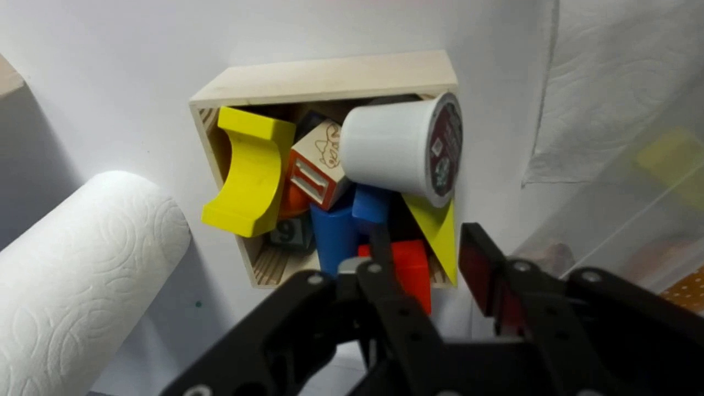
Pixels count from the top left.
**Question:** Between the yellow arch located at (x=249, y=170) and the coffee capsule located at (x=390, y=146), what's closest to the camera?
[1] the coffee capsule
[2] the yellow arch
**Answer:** [1]

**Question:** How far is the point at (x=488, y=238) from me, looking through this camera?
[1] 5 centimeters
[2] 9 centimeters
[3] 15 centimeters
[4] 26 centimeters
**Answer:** [3]

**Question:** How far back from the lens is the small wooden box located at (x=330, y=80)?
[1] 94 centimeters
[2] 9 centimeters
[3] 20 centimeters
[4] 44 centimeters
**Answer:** [3]

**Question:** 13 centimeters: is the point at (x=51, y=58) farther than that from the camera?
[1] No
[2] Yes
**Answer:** [2]

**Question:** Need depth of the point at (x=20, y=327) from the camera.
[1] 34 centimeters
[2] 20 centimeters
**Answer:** [2]

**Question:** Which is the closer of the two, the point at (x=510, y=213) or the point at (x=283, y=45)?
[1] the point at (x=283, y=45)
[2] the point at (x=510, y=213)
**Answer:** [1]

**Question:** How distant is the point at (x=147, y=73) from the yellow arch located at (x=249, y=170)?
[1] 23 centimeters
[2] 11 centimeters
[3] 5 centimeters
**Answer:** [2]

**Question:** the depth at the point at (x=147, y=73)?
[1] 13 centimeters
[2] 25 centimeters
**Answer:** [2]

